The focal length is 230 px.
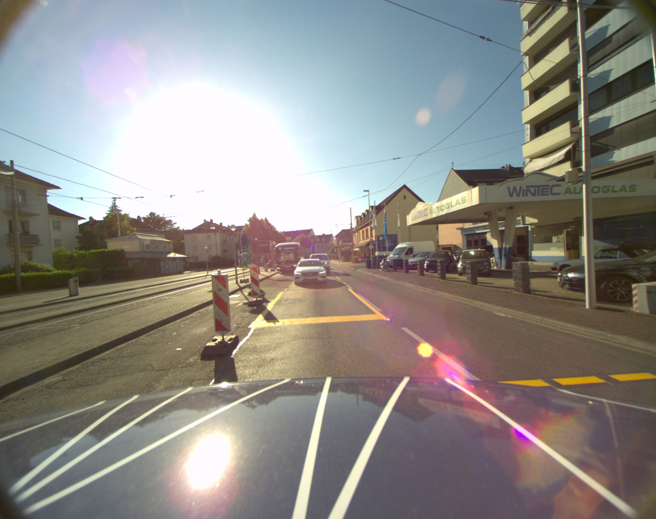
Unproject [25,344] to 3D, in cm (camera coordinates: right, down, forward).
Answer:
(-727, 196, 551)

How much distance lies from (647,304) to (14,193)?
39.7 meters

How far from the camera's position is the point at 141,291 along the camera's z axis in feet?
51.9

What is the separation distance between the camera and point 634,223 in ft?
42.1

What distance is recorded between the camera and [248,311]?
7523 millimetres

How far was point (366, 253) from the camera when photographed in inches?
1821

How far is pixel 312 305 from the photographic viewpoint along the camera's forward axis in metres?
7.87

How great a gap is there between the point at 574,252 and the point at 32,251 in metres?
46.9

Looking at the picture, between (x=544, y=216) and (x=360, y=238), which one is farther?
(x=360, y=238)

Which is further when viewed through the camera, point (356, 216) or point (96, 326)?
point (356, 216)

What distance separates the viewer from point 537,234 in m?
18.7

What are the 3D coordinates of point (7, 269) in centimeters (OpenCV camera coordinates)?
(-2645, 63, 1891)

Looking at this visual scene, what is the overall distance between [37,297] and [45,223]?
47.3 feet

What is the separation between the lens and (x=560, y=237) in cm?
1661

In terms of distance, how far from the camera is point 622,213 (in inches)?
519

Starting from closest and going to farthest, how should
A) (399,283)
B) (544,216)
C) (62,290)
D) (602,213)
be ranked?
1. (399,283)
2. (602,213)
3. (544,216)
4. (62,290)

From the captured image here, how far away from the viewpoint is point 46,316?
8.43 metres

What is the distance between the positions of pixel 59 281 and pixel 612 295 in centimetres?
3417

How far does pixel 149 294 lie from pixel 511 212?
21.6 metres

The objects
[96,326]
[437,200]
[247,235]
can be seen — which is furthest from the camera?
[247,235]

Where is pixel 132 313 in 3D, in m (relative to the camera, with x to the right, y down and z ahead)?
(-7.18, 1.87, 8.43)

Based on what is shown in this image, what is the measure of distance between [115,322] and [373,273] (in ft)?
53.6

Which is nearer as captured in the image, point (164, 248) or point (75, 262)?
point (75, 262)
